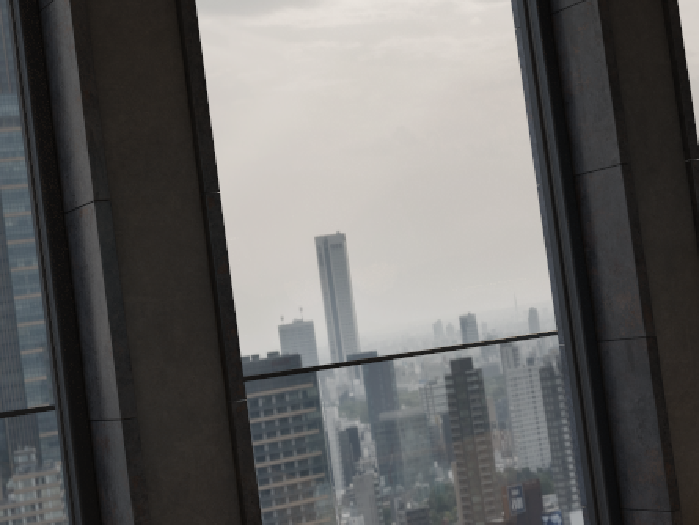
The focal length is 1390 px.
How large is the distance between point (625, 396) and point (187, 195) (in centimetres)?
181

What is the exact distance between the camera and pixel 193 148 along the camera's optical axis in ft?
13.2

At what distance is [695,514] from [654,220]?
1.03 meters

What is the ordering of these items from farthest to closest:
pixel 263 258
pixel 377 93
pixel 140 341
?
pixel 377 93 > pixel 263 258 > pixel 140 341

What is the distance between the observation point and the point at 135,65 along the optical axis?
3946 millimetres

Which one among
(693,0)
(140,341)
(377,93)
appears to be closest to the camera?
(140,341)

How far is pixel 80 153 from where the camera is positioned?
12.7ft

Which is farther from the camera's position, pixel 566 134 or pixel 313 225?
pixel 566 134

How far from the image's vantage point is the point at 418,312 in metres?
4.66

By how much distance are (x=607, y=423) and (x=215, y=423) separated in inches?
64.8

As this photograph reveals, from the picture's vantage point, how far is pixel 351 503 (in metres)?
4.45

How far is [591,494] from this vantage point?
4936 mm

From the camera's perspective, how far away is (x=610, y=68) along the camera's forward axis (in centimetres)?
480

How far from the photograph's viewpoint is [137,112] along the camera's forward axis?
3.94m

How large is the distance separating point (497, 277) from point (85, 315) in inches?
60.8

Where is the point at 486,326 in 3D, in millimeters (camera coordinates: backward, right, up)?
(-4788, 473, -220)

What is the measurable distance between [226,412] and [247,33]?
49.3 inches

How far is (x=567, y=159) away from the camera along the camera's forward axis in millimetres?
4994

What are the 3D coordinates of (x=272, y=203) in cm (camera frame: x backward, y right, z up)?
(-442, -24, 19)

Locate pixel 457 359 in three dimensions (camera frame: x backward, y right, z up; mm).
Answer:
(-4712, 369, -328)

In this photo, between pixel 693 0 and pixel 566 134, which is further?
pixel 693 0

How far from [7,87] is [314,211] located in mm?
1052
